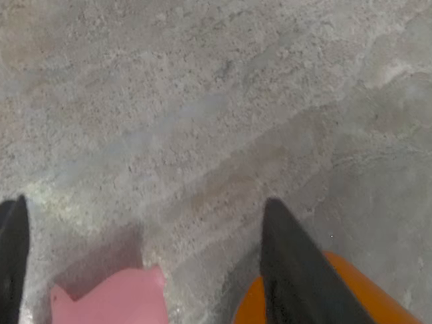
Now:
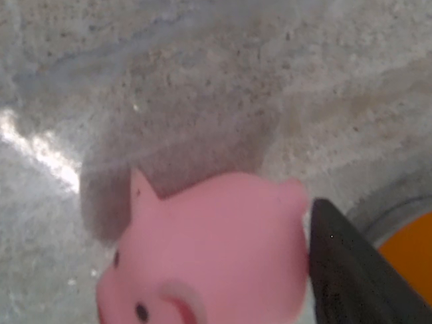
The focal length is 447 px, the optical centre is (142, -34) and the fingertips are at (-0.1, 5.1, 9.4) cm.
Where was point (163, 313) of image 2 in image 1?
out of view
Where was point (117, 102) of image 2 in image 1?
[30, 240]
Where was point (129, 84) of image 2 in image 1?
[35, 226]
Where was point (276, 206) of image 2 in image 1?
[158, 291]
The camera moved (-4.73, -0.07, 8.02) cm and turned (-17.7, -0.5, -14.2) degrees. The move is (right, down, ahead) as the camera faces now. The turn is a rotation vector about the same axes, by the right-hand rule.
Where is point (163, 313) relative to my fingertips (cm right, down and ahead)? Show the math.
Same point in image 1: out of view, so can't triangulate
Depth by eye ≈ 8.5 cm
Right of the camera ≈ 0.4 cm
Down from the camera ≈ 6.1 cm
From the fingertips = (right, down, depth) − fingertips = (0.4, 6.1, 8.5) − (-0.1, 5.1, 9.4) = (0.5, 1.0, -0.9) cm
Is that point where the fingertips would close? yes
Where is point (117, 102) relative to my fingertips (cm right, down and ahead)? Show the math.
Same point in image 1: (30, 240)
Lens distortion: small
Corrected for the turn = (30, 240) rotated by (17.7, 0.5, 14.2) degrees = (6, 47)
Shift in x = 6 − 117 = -111 px
Pixels from centre = 6 − 142 = -136 px
Depth = (focal length × move right − pixels from centre × move ahead) ÷ shift = (447 × (-4.73) − (-136) × 8.02) ÷ (-111) = (-2114.31 − (-1090.72)) ÷ (-111) = -1023.59 ÷ (-111) = 9.2 cm
Right of the camera ≈ -0.5 cm
Down from the camera ≈ 2.6 cm
From the fingertips = (right, down, depth) − fingertips = (-0.5, 2.6, 9.2) − (-0.1, 5.1, 9.4) = (-0.4, -2.5, -0.2) cm
Is that point where the fingertips would close? no
